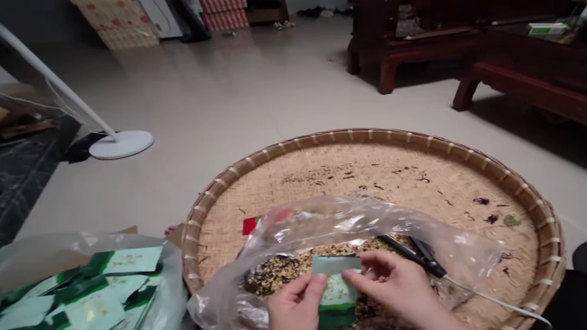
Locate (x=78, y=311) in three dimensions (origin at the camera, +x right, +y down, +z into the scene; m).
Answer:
(-0.297, 0.272, 0.378)

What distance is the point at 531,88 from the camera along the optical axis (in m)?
1.230

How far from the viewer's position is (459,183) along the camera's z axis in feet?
1.897

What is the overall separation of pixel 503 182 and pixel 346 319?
486 millimetres

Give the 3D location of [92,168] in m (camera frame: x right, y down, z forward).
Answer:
(-1.177, 0.048, 1.786)

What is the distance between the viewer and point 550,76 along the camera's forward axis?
115.1cm

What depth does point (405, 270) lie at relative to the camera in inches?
10.43

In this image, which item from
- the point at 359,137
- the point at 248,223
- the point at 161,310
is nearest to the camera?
the point at 161,310

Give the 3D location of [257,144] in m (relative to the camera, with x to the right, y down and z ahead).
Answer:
(-0.224, -0.168, 1.886)

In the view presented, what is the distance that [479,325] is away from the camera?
0.311 meters

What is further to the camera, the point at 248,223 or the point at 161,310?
the point at 248,223

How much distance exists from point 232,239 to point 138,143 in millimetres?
1532

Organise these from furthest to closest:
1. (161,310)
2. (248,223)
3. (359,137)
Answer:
(359,137) > (248,223) > (161,310)

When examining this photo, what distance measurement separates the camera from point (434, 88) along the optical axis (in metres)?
1.980

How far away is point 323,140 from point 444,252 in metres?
0.500

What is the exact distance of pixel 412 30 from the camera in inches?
70.19

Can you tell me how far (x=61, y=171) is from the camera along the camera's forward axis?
69.10 inches

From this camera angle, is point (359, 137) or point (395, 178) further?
point (359, 137)

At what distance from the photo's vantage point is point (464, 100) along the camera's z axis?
5.471 ft

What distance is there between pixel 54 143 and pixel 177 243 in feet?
6.122

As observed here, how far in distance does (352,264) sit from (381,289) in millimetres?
48

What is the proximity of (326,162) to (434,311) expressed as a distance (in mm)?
551
